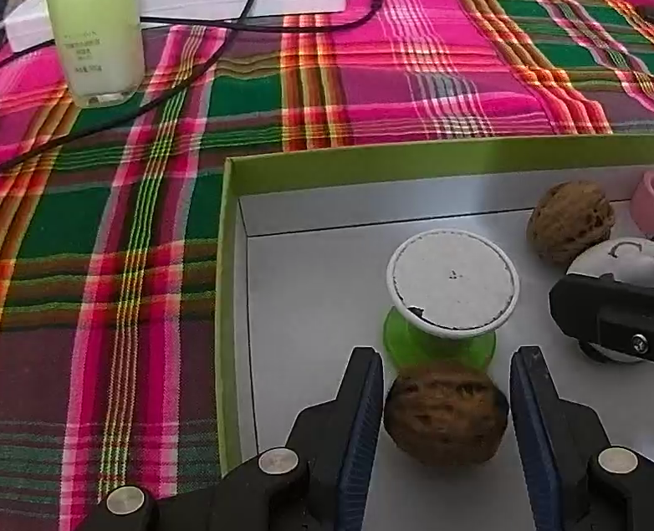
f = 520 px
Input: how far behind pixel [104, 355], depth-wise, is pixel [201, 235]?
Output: 0.03 metres
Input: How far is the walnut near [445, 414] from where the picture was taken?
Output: 0.11 metres
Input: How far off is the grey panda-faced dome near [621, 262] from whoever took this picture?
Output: 0.14 metres
